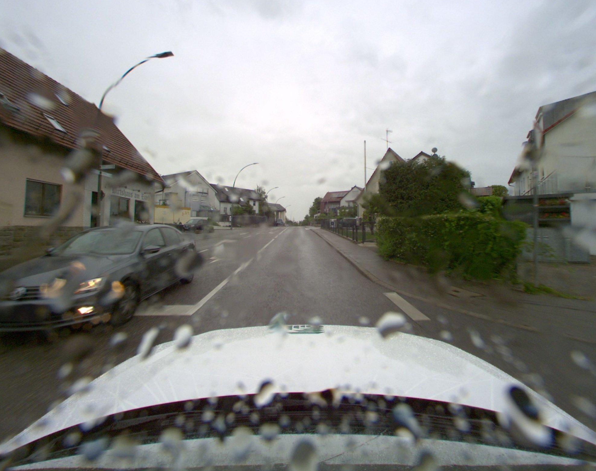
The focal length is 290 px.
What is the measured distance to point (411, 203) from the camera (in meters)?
11.4

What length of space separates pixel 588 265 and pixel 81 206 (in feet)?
68.1

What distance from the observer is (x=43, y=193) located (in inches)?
503

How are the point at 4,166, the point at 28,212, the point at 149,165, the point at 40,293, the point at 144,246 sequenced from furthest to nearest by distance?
the point at 149,165 → the point at 28,212 → the point at 4,166 → the point at 144,246 → the point at 40,293

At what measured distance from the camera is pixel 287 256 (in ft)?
36.5

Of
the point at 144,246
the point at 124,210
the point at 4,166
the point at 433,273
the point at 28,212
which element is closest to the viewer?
the point at 144,246

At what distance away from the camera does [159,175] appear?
2267cm

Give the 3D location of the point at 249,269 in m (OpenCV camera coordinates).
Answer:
(-1.40, 0.95, 8.58)

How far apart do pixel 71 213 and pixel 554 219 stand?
20.3 m

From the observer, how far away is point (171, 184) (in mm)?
51025

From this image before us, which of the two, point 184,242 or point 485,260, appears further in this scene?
point 184,242

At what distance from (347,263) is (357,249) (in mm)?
3115

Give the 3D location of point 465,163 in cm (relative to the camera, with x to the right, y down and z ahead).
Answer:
(683, -290, 1186)

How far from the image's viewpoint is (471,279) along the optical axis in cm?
650

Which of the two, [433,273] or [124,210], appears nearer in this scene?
[433,273]

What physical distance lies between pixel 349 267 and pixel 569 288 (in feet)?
15.4

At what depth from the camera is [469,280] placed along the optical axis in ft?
21.2

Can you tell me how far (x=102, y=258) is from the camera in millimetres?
4157

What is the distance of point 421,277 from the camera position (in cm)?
681

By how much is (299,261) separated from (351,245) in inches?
191

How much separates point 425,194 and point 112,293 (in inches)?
412

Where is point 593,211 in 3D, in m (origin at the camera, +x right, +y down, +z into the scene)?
(11.91, -0.99, 11.91)

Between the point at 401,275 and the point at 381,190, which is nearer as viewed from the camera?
the point at 401,275
